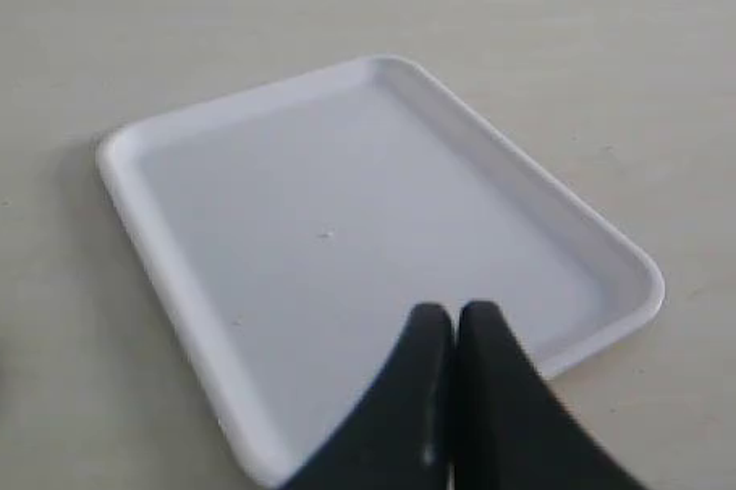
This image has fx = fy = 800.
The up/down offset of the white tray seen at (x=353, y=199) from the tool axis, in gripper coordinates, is 97 millimeters down.
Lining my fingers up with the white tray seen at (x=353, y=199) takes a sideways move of 51 millimeters to the left.
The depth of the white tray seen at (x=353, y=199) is 410 millimeters.
